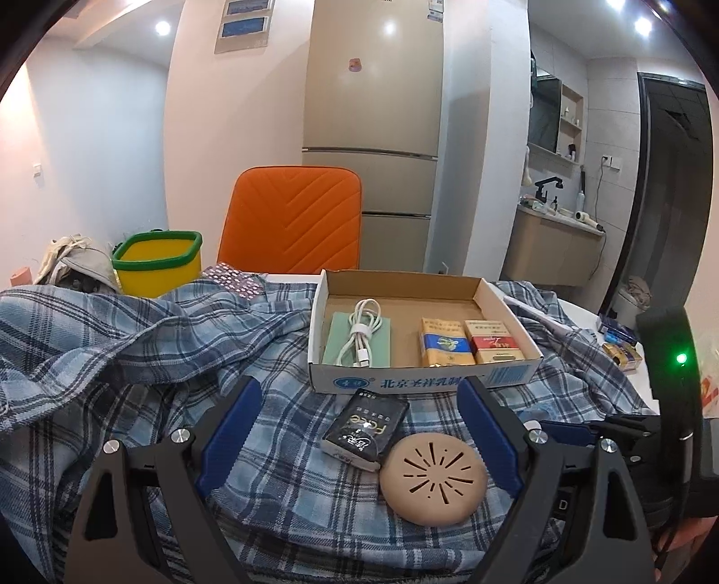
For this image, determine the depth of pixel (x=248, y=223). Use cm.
63 cm

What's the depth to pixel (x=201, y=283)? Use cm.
33 cm

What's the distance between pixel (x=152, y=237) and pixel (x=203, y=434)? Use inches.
16 in

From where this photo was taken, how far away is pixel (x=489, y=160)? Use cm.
103 cm

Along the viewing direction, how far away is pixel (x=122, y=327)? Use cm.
16 cm

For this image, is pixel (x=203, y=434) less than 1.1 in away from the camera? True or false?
False

